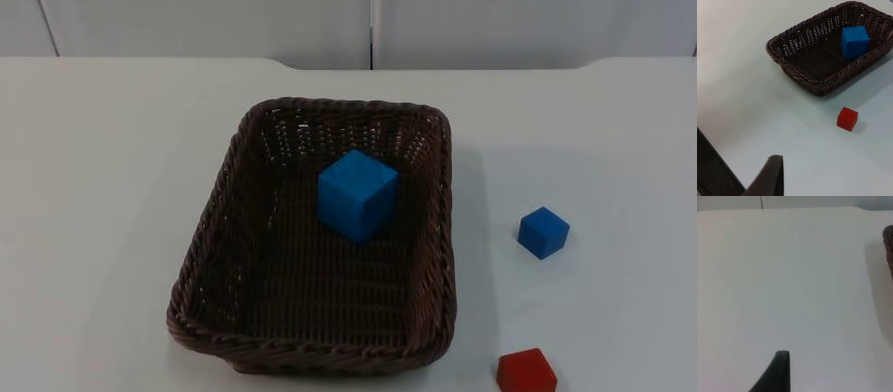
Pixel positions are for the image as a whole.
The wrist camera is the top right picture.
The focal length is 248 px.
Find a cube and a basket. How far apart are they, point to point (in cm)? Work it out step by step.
Cube: pixel (854, 41), depth ~ 54.7 cm
Basket: pixel (798, 61), depth ~ 59.9 cm
Offset across the image ~ 12.7 cm
Depth offset = 59.9 - 54.7 = 5.2 cm
Distance = sqrt(offset across the image**2 + depth offset**2) = sqrt(12.7**2 + 5.2**2) = 13.7 cm
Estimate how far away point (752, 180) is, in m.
0.41
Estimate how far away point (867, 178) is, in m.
0.41
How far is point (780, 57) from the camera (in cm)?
52.6
